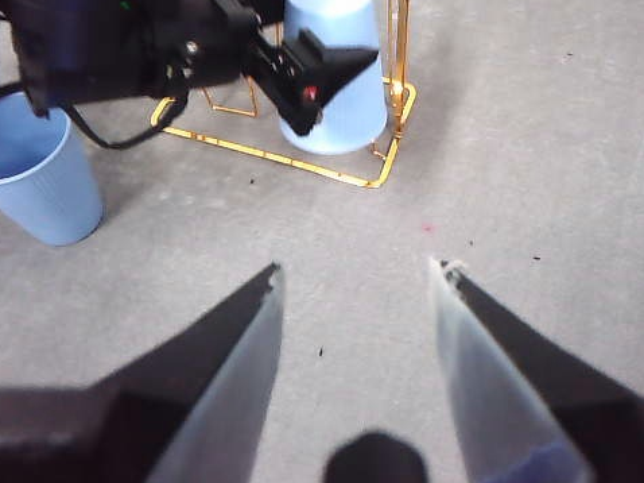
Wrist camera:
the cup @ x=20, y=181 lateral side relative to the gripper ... left
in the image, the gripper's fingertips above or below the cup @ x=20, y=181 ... below
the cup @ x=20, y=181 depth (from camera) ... 16 inches
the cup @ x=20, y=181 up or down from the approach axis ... down
